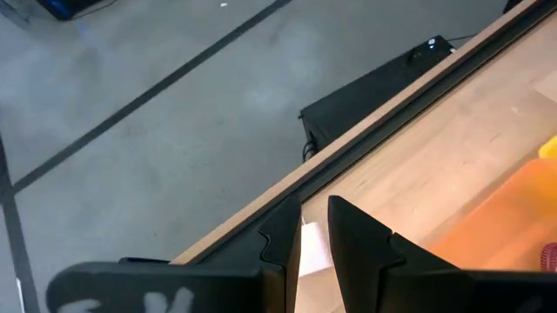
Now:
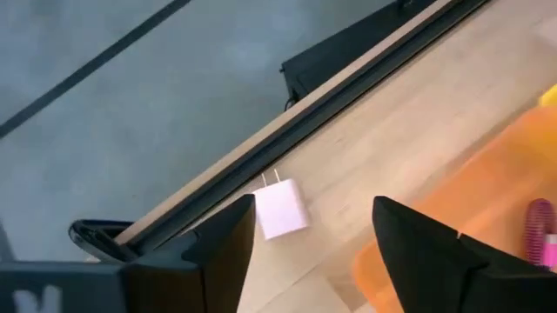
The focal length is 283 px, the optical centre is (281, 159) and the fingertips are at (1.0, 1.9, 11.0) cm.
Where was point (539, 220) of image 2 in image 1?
[554, 262]
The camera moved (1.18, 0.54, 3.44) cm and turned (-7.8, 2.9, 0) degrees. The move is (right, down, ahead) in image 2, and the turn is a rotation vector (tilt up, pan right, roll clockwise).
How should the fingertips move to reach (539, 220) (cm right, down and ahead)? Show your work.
Same point in image 1: (554, 262)
Lens distortion: small
Without the rotation = (554, 262) rotated by (7.8, -2.9, 0) degrees = (518, 217)
Disparity in x = 518 - 539 = -21 px
Pixels from centre = 518 - 281 = 237 px
Depth = (focal length * move right - pixels from centre * move ahead) / disparity = (283 * 1.18 - 237 * 3.44) / (-21) = (333.94 - 815.28) / (-21) = -481.34 / (-21) = 22.9 cm
Right of the camera: about 21.2 cm
Down from the camera: about 5.0 cm
From the fingertips = (right, down, depth) - fingertips = (21.2, 5.0, 22.9) - (1.0, 1.9, 11.0) = (20.2, 3.1, 11.9) cm
Is that point where the fingertips would close? no
